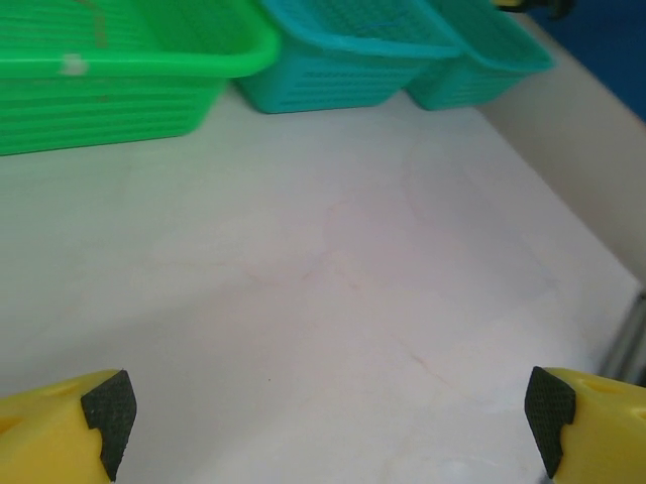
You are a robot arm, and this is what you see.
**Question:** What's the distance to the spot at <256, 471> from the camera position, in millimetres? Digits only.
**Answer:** 212

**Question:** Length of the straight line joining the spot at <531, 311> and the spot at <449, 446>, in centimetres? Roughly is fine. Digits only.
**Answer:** 19

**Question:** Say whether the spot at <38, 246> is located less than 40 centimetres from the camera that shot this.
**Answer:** Yes

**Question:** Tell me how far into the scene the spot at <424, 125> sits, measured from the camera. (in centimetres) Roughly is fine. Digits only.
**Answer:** 52

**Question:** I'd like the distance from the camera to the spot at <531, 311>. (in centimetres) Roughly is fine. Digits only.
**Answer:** 40

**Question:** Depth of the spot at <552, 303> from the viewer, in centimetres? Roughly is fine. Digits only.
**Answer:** 42

